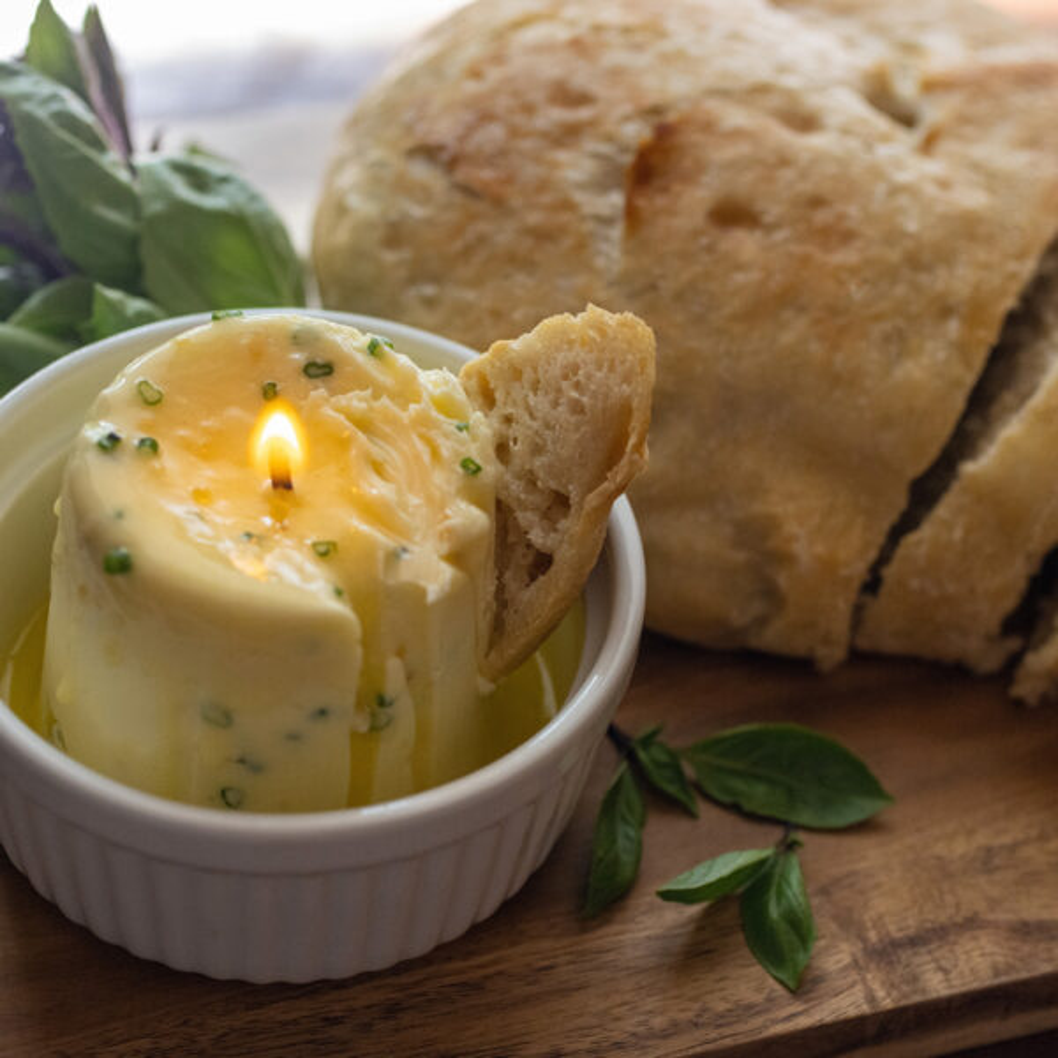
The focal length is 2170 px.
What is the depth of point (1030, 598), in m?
0.379
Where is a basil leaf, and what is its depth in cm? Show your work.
Position in the image: (787, 774)
Edges: (683, 752), (891, 799)
Span in pixels = sqrt((891 - 683)^2 + (799 - 752)^2) = 213 px
True span: about 3.4 cm
Distance from the camera = focal length * true span / span in pixels = 2170 * 3.4 / 213 = 34.6 cm
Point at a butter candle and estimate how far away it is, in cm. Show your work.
Position in the image: (272, 570)
Edges: (226, 806), (321, 323)
Span in pixels = sqrt((321 - 226)^2 + (806 - 323)^2) = 492 px
True span: about 6.4 cm
Distance from the camera = focal length * true span / span in pixels = 2170 * 6.4 / 492 = 28.2 cm
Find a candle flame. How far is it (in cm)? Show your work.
Position in the image: (279, 447)
Edges: (275, 406), (281, 487)
Span in pixels = sqrt((281 - 275)^2 + (487 - 406)^2) = 81 px
True span: about 1.1 cm
Distance from the camera = focal length * true span / span in pixels = 2170 * 1.1 / 81 = 29.5 cm
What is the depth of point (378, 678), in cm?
28.2
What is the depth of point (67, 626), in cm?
28.8
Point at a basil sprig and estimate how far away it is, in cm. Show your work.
Position in the image: (757, 790)
Edges: (595, 829), (891, 797)
Span in pixels = sqrt((891 - 595)^2 + (829 - 797)^2) = 298 px
True span: about 4.7 cm
Distance from the camera = focal length * true span / span in pixels = 2170 * 4.7 / 298 = 34.2 cm
